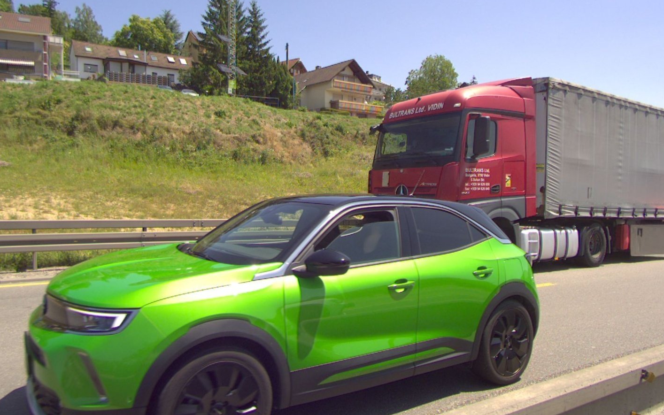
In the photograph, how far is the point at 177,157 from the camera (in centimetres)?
2807

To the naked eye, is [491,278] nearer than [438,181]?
Yes

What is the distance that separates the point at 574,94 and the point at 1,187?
64.7ft

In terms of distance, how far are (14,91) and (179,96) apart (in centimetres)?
1222

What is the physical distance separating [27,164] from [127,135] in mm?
7064

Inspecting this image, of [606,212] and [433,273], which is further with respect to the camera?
[606,212]

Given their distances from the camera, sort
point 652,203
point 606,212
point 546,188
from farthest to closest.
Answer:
point 652,203 → point 606,212 → point 546,188

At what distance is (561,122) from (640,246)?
487 cm

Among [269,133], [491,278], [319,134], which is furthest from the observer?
[319,134]

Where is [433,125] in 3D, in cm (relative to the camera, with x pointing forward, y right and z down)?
(1159, 246, -193)

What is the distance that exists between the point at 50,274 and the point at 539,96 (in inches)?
395

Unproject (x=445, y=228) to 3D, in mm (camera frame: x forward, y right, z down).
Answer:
(4144, 980, 177)

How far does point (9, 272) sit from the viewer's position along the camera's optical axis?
735 centimetres

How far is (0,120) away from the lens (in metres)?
28.7

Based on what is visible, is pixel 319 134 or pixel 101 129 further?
pixel 319 134

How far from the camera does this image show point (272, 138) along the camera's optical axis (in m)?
35.7

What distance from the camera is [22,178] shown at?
19.1 meters

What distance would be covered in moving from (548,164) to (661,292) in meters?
3.36

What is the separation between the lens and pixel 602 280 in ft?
29.8

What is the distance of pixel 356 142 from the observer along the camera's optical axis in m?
45.3

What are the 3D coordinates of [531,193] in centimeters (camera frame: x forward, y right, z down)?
(1017, 416, -28)

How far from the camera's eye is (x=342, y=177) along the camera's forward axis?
29134 millimetres

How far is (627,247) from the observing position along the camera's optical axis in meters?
15.5
